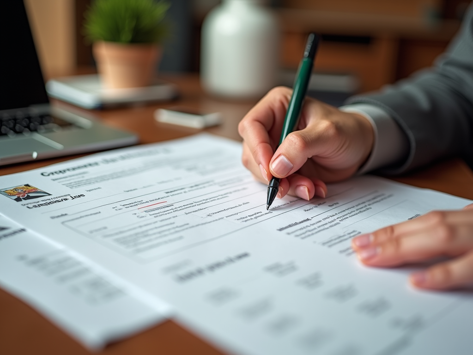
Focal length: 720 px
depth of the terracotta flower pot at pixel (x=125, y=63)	32.7 in
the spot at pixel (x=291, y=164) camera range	21.9 in
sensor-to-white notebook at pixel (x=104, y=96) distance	31.9 in
